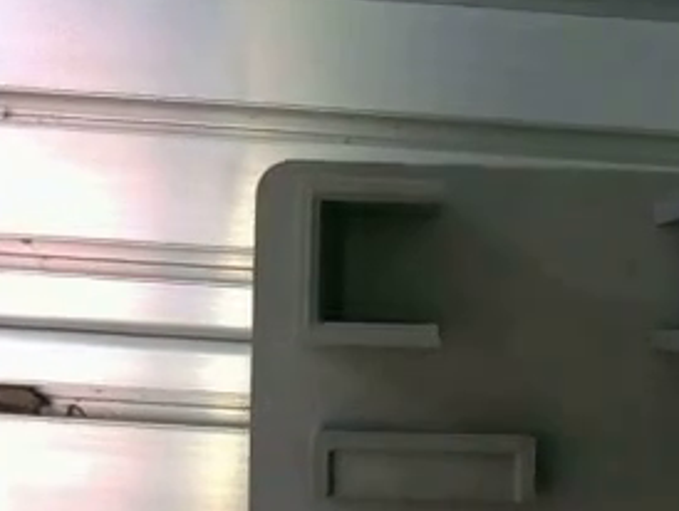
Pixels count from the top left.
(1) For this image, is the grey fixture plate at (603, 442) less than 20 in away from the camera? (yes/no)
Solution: Yes
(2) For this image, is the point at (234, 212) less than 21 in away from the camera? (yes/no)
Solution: Yes
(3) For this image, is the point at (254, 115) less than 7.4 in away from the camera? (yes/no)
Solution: No
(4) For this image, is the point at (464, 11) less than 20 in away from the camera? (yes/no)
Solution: Yes
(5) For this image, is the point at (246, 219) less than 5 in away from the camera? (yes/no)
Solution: No
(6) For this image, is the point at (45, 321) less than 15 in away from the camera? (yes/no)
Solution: Yes
